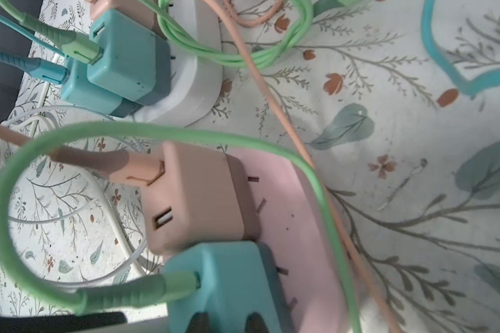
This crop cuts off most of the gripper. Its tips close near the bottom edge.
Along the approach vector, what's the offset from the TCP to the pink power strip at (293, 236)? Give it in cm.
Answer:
3.9 cm
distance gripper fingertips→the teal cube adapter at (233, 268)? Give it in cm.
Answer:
1.8 cm
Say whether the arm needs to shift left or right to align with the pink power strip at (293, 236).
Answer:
right
